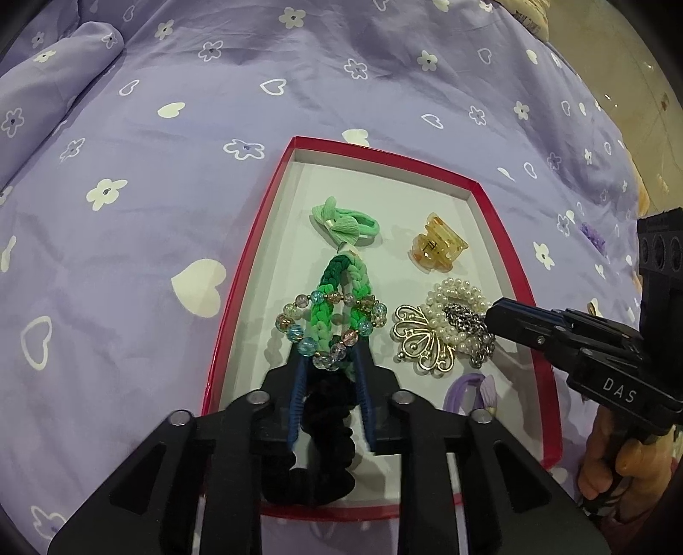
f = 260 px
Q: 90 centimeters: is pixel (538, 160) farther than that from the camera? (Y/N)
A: N.
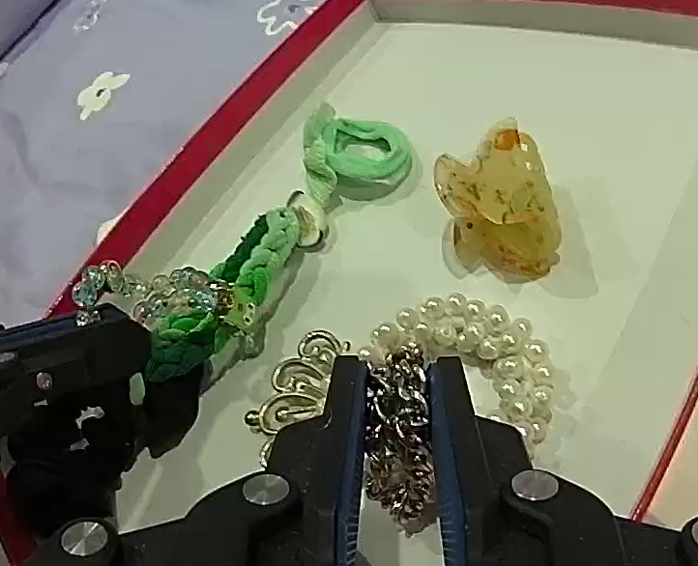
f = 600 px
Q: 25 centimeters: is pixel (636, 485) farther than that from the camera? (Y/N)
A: N.
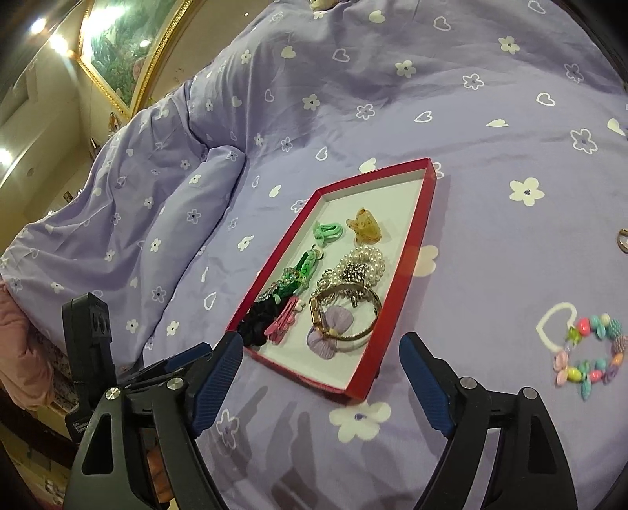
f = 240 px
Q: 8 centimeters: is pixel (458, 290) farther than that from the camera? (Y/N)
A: Y.
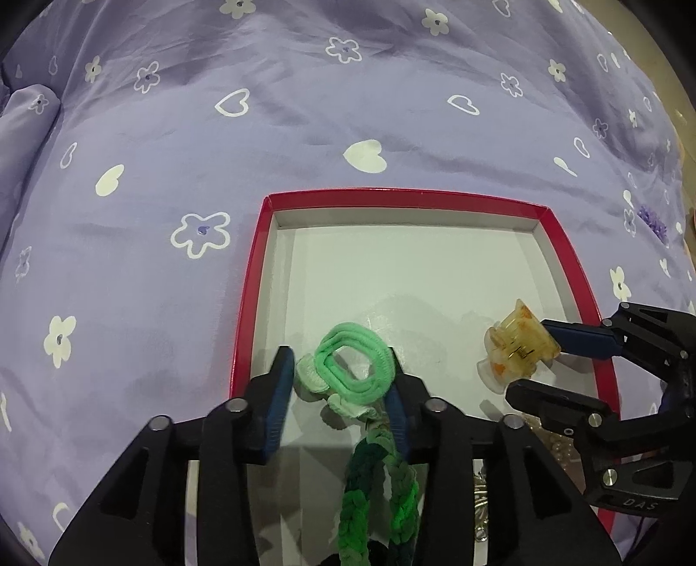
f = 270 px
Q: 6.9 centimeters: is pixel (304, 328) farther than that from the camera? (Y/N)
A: Y.
